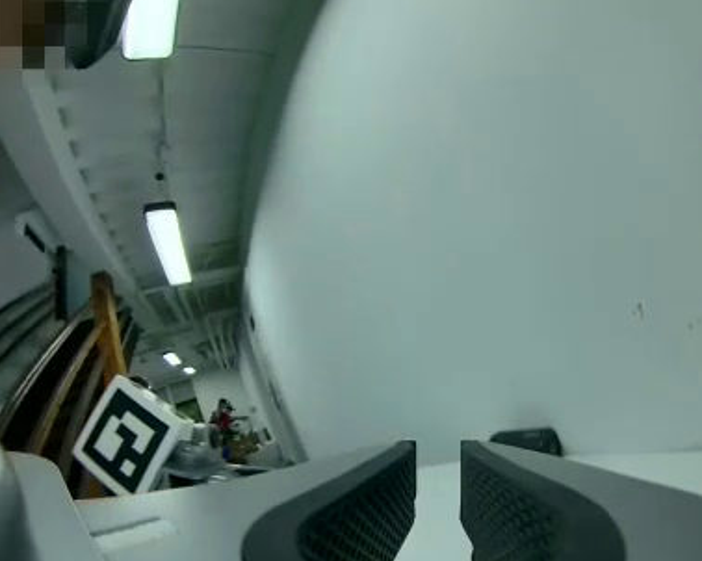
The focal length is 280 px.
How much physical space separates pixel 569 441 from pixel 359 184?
2.479 ft

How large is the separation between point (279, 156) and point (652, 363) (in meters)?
1.518

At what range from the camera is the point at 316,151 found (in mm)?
968

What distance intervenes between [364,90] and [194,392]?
576.7cm

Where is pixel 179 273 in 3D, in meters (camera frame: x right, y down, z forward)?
(-1.671, -0.085, 2.699)

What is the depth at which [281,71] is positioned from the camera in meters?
1.236

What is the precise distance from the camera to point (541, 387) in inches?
14.28

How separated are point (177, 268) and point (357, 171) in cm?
246.6

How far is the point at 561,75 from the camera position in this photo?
266 millimetres

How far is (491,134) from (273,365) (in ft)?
8.644

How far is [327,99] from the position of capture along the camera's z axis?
2.788 ft

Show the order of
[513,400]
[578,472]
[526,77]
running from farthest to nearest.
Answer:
[513,400]
[526,77]
[578,472]

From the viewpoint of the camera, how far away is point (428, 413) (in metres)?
0.652

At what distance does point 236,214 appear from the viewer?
2713mm

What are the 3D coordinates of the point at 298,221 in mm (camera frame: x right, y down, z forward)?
(-230, -250, 1242)

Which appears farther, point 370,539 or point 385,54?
point 385,54

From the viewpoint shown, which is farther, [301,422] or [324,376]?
[301,422]

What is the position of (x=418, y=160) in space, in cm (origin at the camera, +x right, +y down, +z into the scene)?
(12.7, -24.5, 54.1)

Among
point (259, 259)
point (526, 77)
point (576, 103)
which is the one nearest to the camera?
point (576, 103)

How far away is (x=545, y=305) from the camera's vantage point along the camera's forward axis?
0.347 meters

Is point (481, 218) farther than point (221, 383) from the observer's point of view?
No

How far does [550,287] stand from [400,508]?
37.7cm

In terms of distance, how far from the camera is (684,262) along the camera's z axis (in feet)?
0.567
